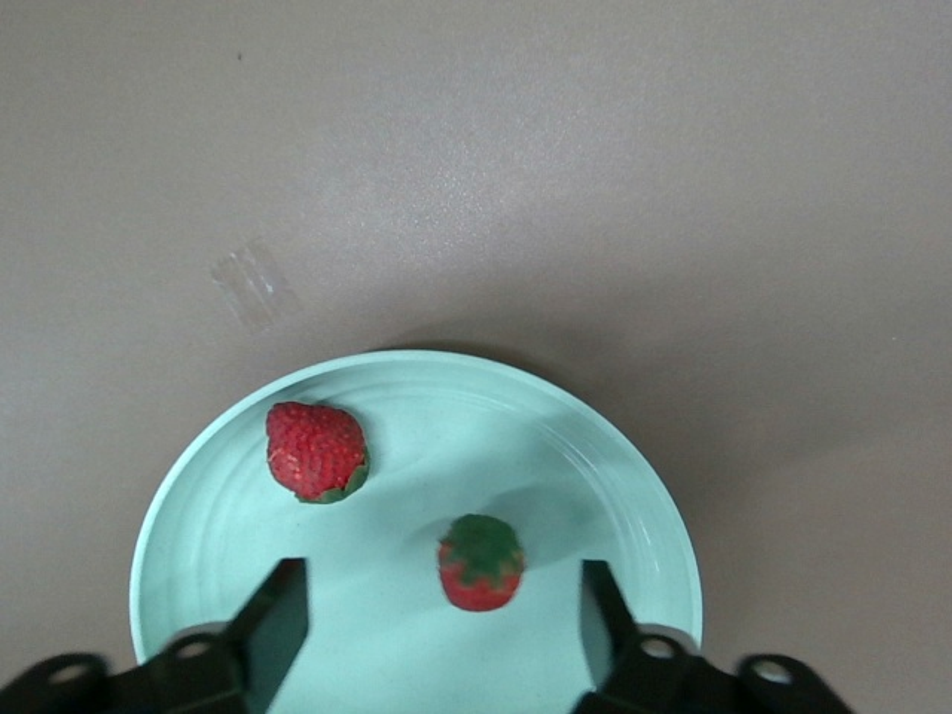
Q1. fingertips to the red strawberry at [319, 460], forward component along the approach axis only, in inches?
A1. 0.8 in

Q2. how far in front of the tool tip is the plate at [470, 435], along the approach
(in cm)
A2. 4.6 cm

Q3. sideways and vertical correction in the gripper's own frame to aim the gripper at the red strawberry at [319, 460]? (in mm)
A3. 41 mm to the left, 30 mm up

